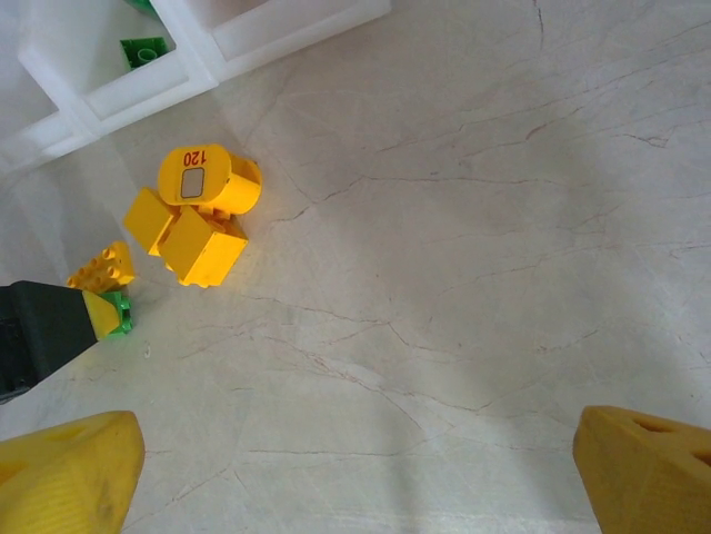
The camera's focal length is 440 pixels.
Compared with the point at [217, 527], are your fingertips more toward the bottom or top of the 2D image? top
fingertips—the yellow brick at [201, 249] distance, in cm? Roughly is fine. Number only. 20
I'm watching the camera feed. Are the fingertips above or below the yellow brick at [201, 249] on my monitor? below
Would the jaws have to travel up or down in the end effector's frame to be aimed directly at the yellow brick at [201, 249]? down
